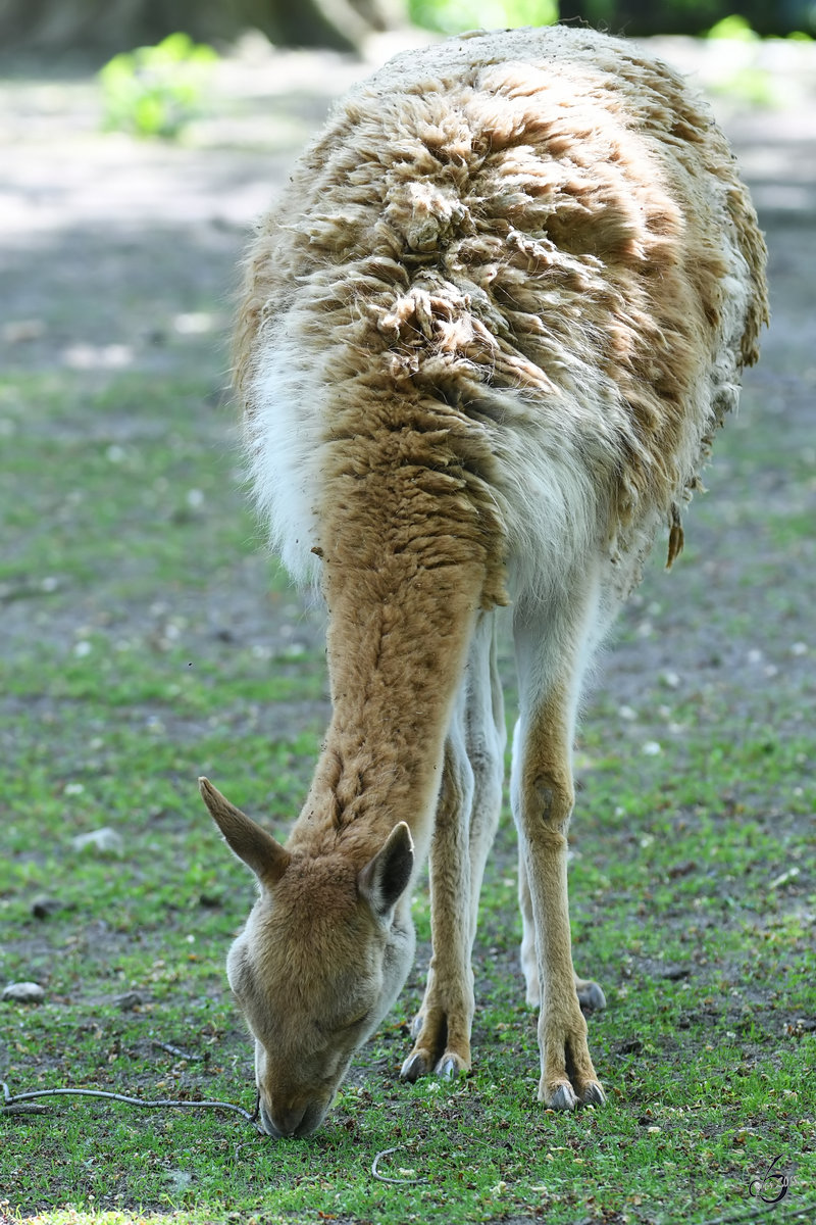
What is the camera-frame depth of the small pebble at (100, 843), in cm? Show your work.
Edges: (72, 839), (123, 844)
Real size parallel to the image plane ≈ 22.5 cm
Size in the image = √((123 − 72)² + (844 − 839)²) = 51 px
Focal length ≈ 2960 px
Depth = focal length × real size ÷ size in the image = 2960 × 22.5 ÷ 51 = 1305.9 cm
